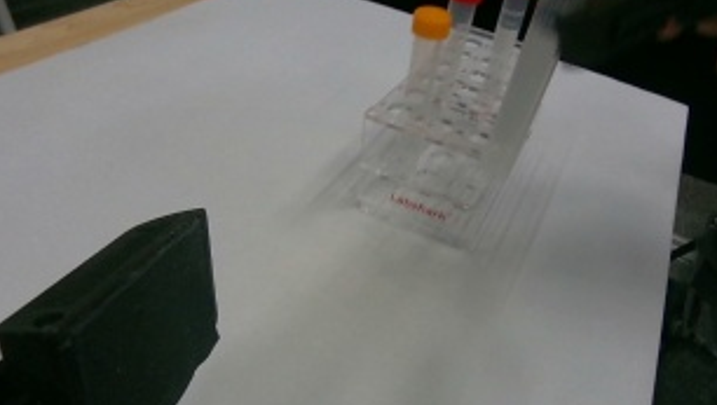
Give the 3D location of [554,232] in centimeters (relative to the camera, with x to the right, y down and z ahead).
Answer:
(13.1, 2.0, 32.9)

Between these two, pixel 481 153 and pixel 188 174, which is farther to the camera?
pixel 188 174

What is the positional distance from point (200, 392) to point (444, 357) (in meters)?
0.117

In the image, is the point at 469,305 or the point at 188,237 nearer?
the point at 188,237

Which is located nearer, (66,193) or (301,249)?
(301,249)

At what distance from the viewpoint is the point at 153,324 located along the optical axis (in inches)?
2.88

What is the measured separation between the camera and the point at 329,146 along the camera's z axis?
384mm

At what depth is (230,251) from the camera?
0.300m

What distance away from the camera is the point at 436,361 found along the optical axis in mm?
252

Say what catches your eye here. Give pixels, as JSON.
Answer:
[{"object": "clear acrylic rack", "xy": [434, 155]}]

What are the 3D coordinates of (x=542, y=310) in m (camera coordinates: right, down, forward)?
(0.105, 0.061, 0.280)

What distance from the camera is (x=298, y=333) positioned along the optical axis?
26.1 cm

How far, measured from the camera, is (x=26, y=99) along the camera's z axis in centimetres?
39.8

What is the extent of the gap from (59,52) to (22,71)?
0.240 ft

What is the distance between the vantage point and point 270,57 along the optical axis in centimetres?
48.0

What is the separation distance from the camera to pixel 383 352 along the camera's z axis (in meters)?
0.255

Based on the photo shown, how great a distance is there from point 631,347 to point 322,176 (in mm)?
219

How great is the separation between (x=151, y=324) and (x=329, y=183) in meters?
0.280
